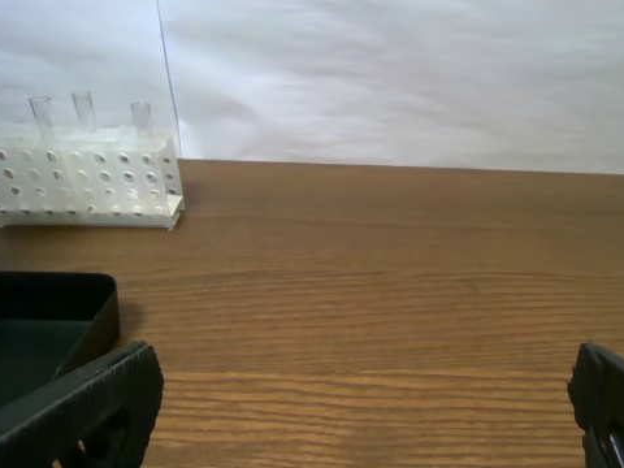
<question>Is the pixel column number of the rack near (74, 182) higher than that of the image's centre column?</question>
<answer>no</answer>
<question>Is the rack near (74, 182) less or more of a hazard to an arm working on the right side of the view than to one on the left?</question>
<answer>less</answer>
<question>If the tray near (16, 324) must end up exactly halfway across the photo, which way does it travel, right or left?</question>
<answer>right</answer>
